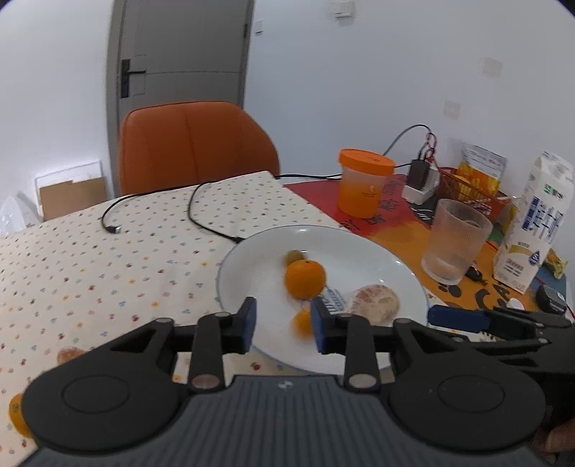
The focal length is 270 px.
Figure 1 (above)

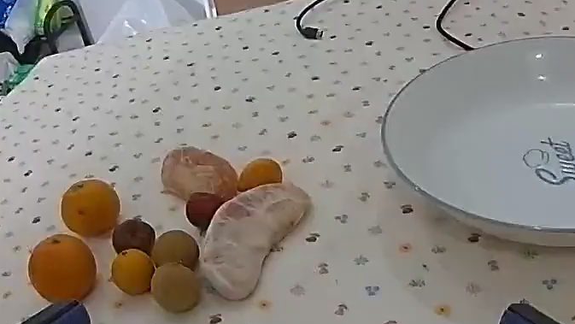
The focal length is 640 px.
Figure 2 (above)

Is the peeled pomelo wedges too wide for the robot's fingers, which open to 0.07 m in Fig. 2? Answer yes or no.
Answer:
No
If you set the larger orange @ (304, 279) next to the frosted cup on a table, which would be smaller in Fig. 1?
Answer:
The larger orange
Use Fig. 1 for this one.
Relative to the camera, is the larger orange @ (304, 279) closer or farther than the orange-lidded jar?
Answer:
Closer
